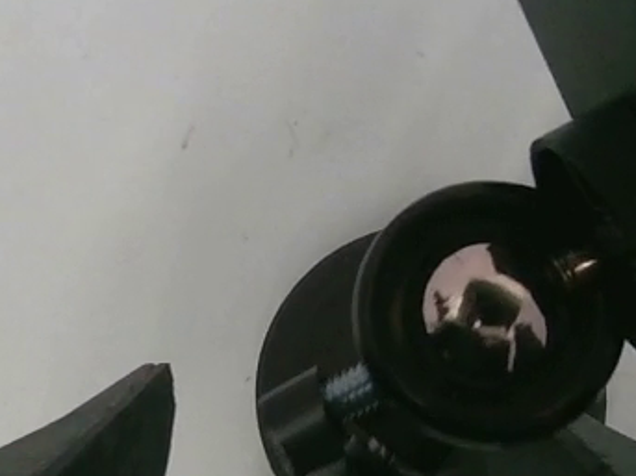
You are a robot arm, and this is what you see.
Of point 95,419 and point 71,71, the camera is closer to point 95,419.
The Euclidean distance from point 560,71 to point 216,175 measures 20.9 centimetres.
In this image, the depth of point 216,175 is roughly 27.2 centimetres.
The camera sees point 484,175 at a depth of 25.9 centimetres.
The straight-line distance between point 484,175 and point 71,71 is 16.4 centimetres.
